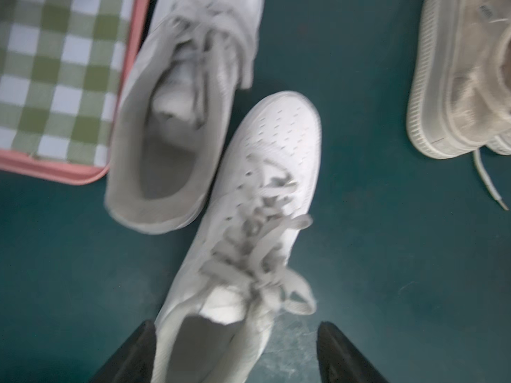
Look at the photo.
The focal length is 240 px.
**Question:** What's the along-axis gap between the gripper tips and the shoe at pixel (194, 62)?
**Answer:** I'd say 136 mm.

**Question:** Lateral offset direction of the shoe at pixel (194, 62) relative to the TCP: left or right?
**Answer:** For the shoe at pixel (194, 62), it's left.

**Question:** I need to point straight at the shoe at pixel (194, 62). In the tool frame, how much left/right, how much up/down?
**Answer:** The gripper should go 32 mm left and 98 mm up.

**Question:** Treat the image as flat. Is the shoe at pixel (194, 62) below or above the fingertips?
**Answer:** The shoe at pixel (194, 62) appears above the fingertips in the image.

